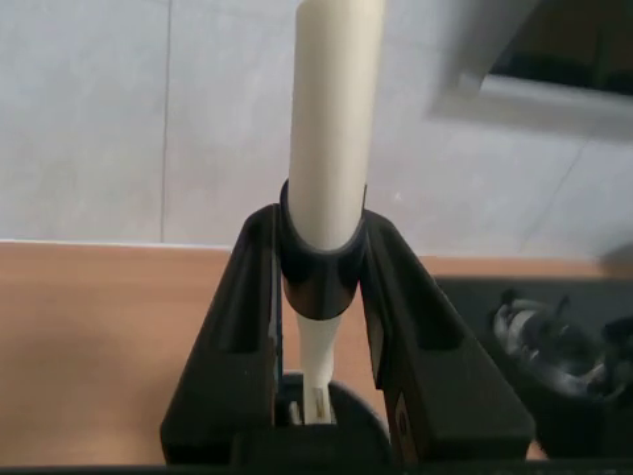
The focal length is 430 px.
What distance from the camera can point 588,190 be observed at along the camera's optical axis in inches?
34.77

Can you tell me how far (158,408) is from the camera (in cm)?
49.2

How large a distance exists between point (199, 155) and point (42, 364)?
15.21 inches

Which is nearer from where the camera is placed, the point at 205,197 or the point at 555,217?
the point at 205,197

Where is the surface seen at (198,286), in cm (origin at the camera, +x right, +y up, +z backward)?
(-19.1, -8.1, -67.9)

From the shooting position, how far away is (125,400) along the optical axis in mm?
488

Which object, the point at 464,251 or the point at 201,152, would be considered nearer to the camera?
the point at 201,152

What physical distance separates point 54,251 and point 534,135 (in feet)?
2.821

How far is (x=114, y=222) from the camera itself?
73.7 cm

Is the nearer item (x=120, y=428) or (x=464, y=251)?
(x=120, y=428)

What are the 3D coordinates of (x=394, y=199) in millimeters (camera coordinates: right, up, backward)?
(152, 73, -862)

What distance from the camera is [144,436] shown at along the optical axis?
461 millimetres

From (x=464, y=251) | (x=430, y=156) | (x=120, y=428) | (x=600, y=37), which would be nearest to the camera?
(x=120, y=428)

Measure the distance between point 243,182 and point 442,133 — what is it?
1.209 feet

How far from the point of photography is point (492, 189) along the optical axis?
2.961ft

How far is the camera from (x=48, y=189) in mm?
668

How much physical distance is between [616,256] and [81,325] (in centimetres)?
110.6

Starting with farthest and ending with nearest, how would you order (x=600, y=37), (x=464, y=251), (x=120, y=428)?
(x=464, y=251) > (x=600, y=37) > (x=120, y=428)

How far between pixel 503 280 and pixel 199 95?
0.705 m

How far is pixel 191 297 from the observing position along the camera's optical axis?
2.152 ft

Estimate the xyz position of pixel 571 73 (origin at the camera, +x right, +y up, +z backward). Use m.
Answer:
(0.363, 0.234, -0.637)

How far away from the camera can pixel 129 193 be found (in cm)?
71.3

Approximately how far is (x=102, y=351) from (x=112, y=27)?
431 millimetres
